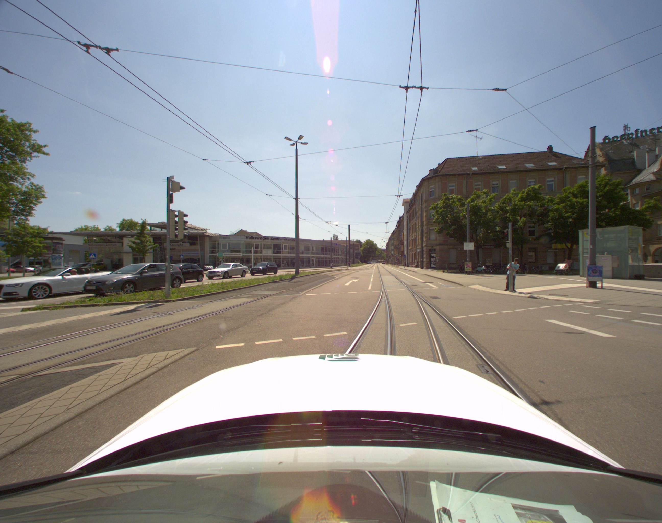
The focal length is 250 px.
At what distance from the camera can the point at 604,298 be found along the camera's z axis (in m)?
10.7

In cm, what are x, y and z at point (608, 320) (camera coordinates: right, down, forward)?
(719, 156, 653)

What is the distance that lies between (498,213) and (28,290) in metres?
44.3

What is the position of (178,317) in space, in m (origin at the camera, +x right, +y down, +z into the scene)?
(-4.41, 1.57, 6.93)

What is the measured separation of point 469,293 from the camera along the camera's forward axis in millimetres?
12771

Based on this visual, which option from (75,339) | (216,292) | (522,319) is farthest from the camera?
(216,292)

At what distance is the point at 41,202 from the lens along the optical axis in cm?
2691

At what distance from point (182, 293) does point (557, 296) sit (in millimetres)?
17329

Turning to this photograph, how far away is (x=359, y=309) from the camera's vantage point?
8017mm

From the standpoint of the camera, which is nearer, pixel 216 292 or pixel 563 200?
pixel 216 292

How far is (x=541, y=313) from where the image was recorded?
7487 millimetres

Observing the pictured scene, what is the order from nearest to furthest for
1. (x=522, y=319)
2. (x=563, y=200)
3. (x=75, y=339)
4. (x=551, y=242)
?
(x=75, y=339), (x=522, y=319), (x=563, y=200), (x=551, y=242)

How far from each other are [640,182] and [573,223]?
1056 inches

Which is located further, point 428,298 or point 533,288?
point 533,288

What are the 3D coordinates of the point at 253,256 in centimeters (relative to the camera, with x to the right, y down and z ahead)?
(-1685, -74, 5093)

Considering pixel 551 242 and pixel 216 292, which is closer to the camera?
pixel 216 292

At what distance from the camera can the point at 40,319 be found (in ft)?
20.9

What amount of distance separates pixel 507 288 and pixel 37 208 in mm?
42970

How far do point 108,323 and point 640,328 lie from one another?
12.8 m

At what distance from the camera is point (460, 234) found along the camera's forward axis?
34.0 m

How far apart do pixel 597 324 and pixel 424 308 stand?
13.4 ft

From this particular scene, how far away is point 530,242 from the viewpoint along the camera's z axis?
3108 cm

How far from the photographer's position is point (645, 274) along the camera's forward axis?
21.8 metres
